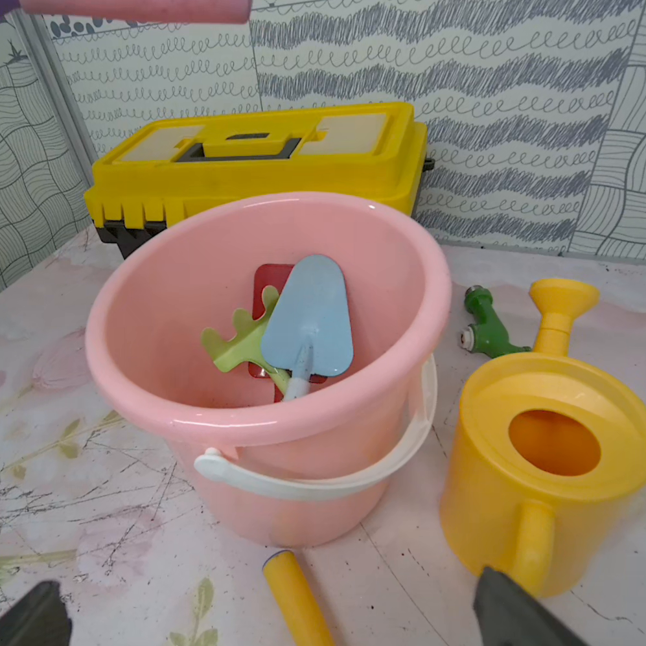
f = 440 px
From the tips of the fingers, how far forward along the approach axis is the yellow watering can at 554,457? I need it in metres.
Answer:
0.140 metres along the approach axis.
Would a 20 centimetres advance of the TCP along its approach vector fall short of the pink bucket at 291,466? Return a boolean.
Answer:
False
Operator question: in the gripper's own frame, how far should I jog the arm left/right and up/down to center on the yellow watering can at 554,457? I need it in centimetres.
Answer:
Go 16.6 centimetres to the right and 7.6 centimetres down.
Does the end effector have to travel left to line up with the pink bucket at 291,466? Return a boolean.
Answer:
False
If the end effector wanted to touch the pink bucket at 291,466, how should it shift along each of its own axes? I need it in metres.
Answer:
Measured from the fingertips in the gripper's own frame, the pink bucket at 291,466 lies 0.011 metres to the right, 0.057 metres down and 0.109 metres forward.
